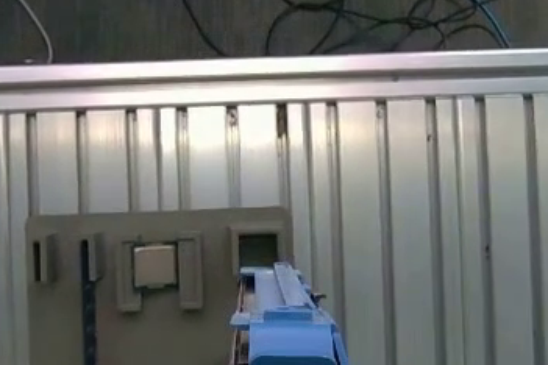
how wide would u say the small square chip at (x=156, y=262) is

The real width of the small square chip at (x=156, y=262) is roughly 3.3 centimetres.

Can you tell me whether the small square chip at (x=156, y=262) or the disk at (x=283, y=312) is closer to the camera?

Looking at the small square chip at (x=156, y=262) and the disk at (x=283, y=312), the camera sits closer to the disk.

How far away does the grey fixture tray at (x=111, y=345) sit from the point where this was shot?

The grey fixture tray at (x=111, y=345) sits 48.0 centimetres from the camera.

